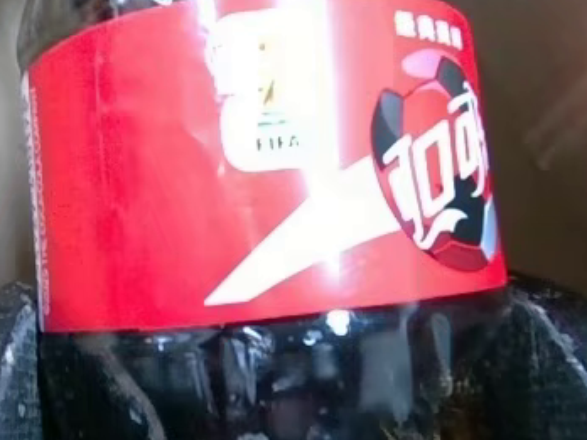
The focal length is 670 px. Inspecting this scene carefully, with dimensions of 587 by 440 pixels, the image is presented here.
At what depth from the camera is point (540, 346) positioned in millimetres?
80

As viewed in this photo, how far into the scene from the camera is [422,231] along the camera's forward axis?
0.248ft

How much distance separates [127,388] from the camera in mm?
68

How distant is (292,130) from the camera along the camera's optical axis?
0.231 ft

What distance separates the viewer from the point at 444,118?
79 millimetres

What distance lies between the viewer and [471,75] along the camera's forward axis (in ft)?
0.28

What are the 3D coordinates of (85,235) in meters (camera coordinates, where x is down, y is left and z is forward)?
(0.002, 0.023, 0.072)

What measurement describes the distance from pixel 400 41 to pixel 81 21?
3.7 centimetres

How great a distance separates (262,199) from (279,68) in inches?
0.56

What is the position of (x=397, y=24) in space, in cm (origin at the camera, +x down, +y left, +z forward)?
(-2.2, -1.1, 7.7)

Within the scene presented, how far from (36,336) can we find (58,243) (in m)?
0.01

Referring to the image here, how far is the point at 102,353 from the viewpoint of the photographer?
7.0 cm

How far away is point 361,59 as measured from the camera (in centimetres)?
7.4

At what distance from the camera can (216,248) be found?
0.07 metres

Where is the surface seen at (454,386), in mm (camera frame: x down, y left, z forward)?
(18, -17, 76)
